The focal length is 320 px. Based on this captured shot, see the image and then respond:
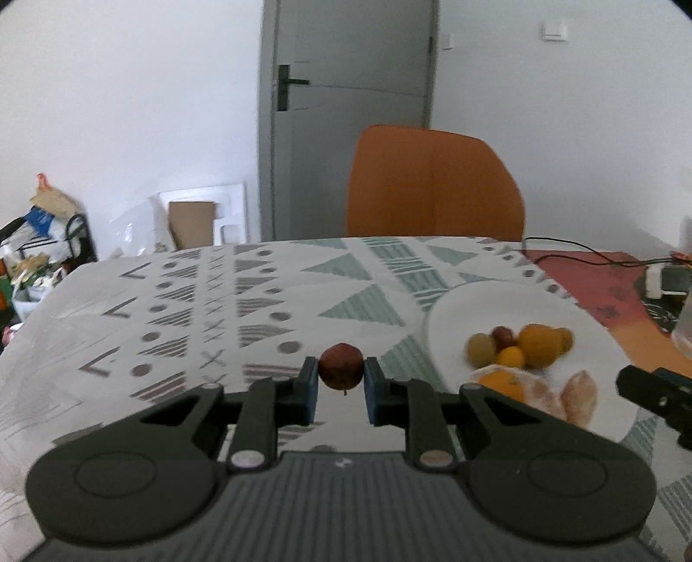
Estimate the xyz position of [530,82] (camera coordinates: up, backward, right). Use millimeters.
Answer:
(739, -830, 673)

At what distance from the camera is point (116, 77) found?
3.359ft

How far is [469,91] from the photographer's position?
1.178 metres

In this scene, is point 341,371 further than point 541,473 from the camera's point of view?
Yes

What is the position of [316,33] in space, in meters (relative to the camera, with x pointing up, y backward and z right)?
(1.226, -1.179, -0.127)

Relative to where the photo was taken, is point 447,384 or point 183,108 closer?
point 447,384

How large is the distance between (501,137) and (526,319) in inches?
42.88

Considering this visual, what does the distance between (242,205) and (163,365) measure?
1449 mm

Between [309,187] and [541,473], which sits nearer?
[541,473]

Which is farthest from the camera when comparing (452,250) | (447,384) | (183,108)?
(183,108)

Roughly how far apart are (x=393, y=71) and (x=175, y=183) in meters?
1.251

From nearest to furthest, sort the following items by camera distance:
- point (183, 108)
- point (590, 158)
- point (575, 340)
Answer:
point (575, 340) → point (590, 158) → point (183, 108)

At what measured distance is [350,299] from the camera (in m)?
0.330

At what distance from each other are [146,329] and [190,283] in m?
0.089

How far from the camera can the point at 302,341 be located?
269 millimetres

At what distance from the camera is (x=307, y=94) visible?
1346mm

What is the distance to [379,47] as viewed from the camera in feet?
4.191

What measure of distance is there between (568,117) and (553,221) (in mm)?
359

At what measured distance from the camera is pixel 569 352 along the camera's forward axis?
0.258m

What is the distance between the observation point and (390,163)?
2.167 ft

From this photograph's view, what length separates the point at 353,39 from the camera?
123.5cm

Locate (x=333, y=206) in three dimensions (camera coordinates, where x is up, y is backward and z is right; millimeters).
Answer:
(435, -1673, -48)

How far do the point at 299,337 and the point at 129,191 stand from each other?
1.623m
